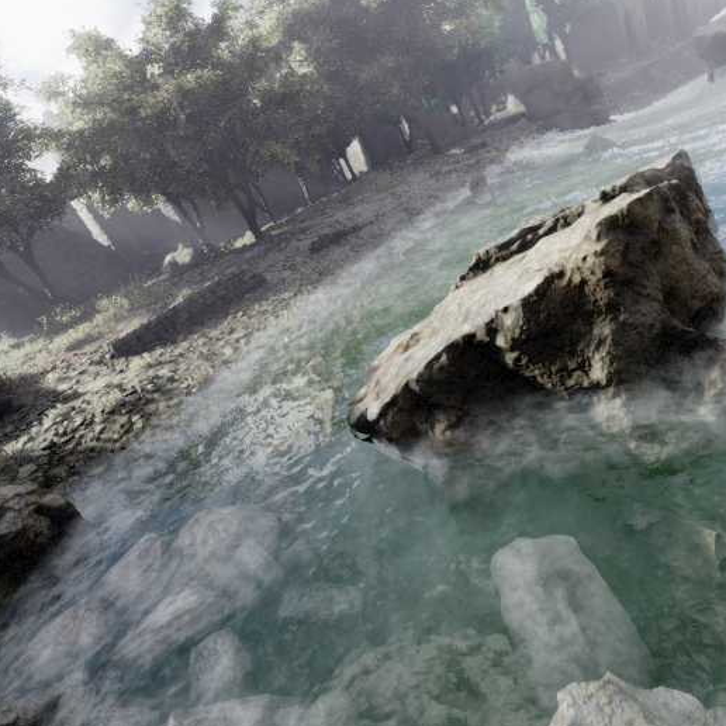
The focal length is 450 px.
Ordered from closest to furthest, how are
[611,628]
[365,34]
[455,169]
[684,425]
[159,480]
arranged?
[611,628], [684,425], [159,480], [455,169], [365,34]

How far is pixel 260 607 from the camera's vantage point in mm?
4307

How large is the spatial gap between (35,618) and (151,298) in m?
10.4

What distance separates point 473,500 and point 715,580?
1.84 m

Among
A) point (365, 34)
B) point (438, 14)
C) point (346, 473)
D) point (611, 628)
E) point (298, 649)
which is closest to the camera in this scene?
point (611, 628)

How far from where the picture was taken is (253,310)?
10.6m

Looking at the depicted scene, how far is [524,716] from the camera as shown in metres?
3.18

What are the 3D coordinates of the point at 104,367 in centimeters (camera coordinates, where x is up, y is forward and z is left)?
(-6, 961, 537)

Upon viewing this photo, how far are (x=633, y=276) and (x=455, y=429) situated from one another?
5.96 feet

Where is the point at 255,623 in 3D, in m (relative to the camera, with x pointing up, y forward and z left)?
(-2.28, 4.19, 0.94)

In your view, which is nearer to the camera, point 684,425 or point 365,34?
point 684,425

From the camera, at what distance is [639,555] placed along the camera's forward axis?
375 centimetres

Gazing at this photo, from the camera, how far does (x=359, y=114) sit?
83.9ft

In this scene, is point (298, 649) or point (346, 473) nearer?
point (298, 649)

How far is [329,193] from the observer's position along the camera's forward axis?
33.9m

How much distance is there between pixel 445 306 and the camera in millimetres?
4818

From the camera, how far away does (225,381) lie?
8.06 metres

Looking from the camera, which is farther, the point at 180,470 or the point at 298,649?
the point at 180,470

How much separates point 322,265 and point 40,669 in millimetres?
9737

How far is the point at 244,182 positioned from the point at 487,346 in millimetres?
15466

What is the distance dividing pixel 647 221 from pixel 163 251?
97.5ft

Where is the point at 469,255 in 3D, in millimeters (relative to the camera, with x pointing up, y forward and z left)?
(2615, 10586, -2570)

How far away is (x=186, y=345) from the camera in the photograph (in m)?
9.68
